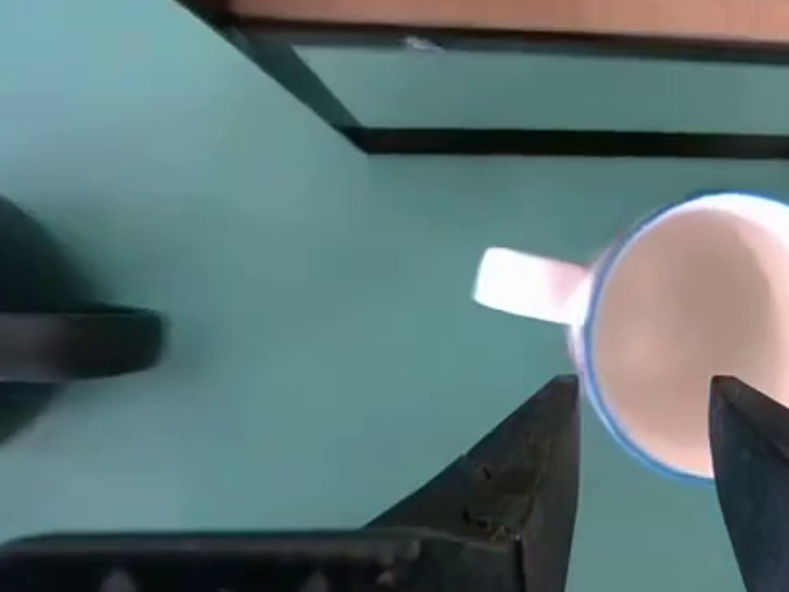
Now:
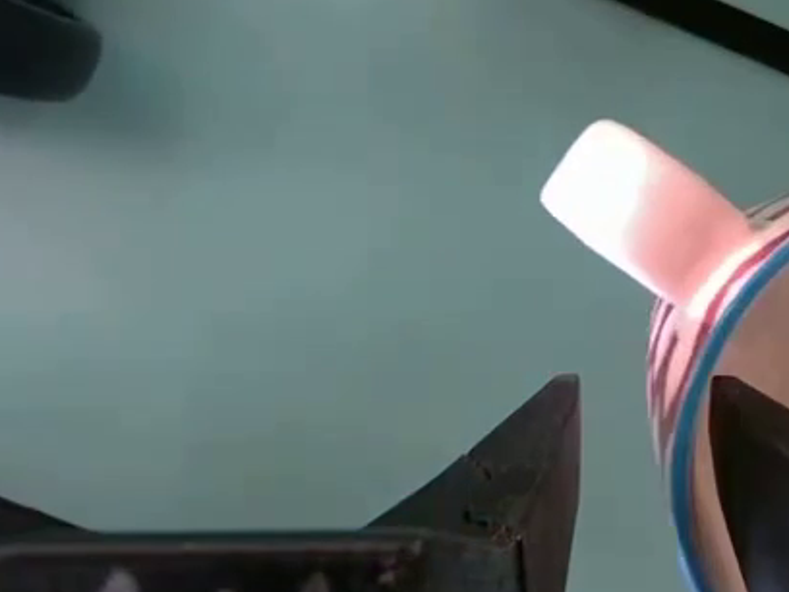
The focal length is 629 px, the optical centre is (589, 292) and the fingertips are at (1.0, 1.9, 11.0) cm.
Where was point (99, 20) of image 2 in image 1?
[150, 304]
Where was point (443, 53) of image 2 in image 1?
[369, 231]
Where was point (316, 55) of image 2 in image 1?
[294, 267]
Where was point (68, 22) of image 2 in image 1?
[136, 315]
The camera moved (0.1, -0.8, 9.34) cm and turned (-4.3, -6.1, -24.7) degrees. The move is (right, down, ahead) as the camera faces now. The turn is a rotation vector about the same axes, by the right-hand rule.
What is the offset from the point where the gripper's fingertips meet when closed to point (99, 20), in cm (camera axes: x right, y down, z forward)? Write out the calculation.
Match in image 1: (150, 304)
Lens distortion: small
Without the rotation = (150, 304) rotated by (4.3, 6.1, 24.7) degrees = (279, 97)
Parallax in x = 279 - 99 = 180 px
Pixels from centre = 279 - 589 = -310 px
Depth = (focal length * move right - pixels from centre * move ahead) / parallax = (629 * 0.1 - (-310) * 9.34) / 180 = (62.9 - (-2895.4)) / 180 = 2958.3 / 180 = 16.4 cm
Right of the camera ~ -13.0 cm
Down from the camera ~ -7.2 cm
From the fingertips = (right, down, depth) - fingertips = (-13.0, -7.2, 16.4) - (1.0, 1.9, 11.0) = (-14.0, -9.1, 5.4) cm
Is that point where the fingertips would close? no
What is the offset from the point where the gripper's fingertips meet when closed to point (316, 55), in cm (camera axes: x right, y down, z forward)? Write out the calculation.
Match in image 1: (294, 267)
Lens distortion: small
Without the rotation = (294, 267) rotated by (4.3, 6.1, 24.7) degrees = (413, 119)
Parallax in x = 413 - 316 = 97 px
Pixels from centre = 413 - 589 = -176 px
Depth = (focal length * move right - pixels from centre * move ahead) / parallax = (629 * 0.1 - (-176) * 9.34) / 97 = (62.9 - (-1643.84)) / 97 = 1706.74 / 97 = 17.6 cm
Right of the camera = (x - centre x) * depth / focal length = (316 - 589) * 17.6 / 629 = -7.6 cm
Down from the camera = (y - centre y) * depth / focal length = (55 - 292) * 17.6 / 629 = -6.6 cm
From the fingertips = (right, down, depth) - fingertips = (-7.6, -6.6, 17.6) - (1.0, 1.9, 11.0) = (-8.6, -8.5, 6.6) cm
Is that point where the fingertips would close? no
